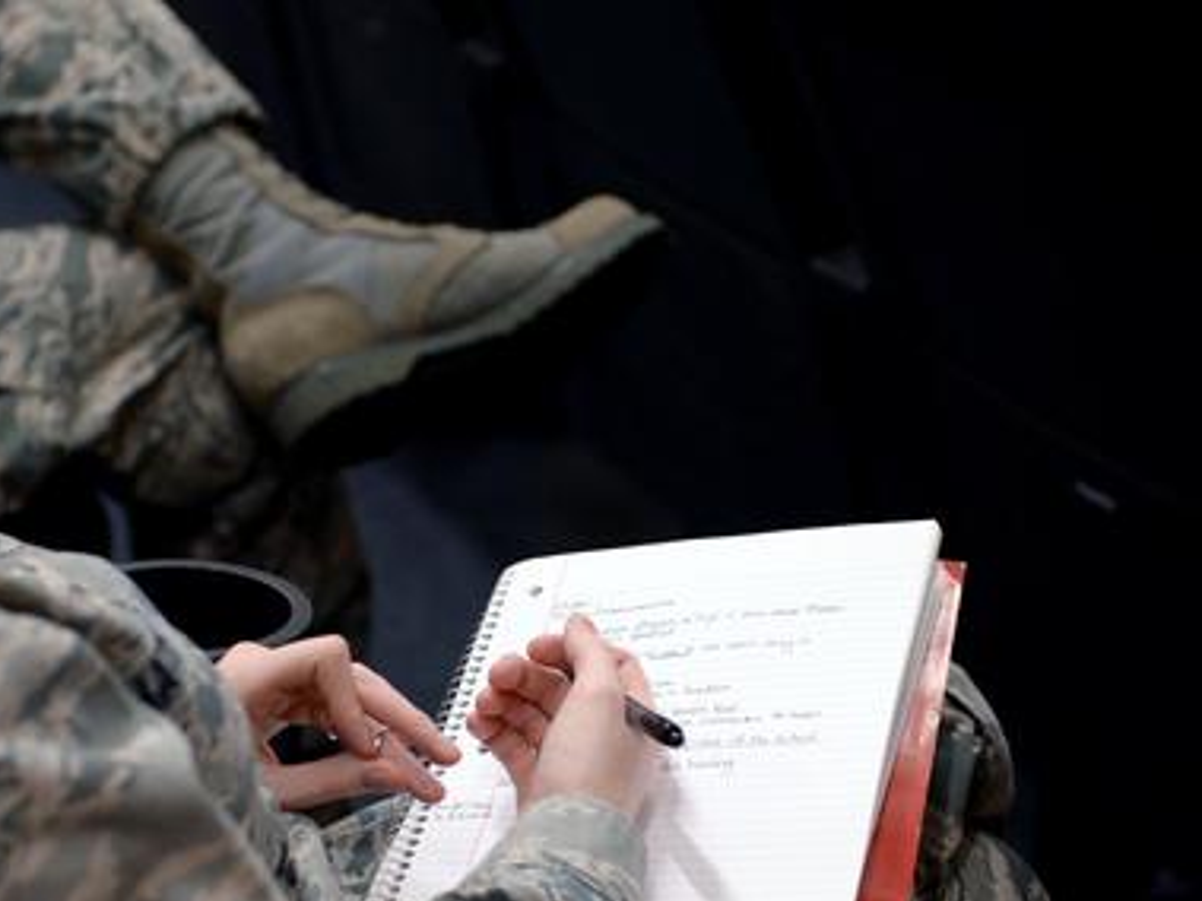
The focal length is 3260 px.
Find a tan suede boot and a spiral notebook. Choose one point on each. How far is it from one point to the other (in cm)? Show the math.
Tan suede boot: pixel (353, 274), depth ~ 213.6 cm
Spiral notebook: pixel (746, 718), depth ~ 137.5 cm
Gap across the image ~ 29.7 cm
Depth gap = 213.6 - 137.5 = 76.1 cm
Distance = sqrt(gap across the image**2 + depth gap**2) = sqrt(29.7**2 + 76.1**2) = 81.7 cm
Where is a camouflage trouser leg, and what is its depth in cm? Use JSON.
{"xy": [106, 404], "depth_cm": 216.4}
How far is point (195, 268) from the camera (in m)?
2.192
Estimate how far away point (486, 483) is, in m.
2.854
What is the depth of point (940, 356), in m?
2.003
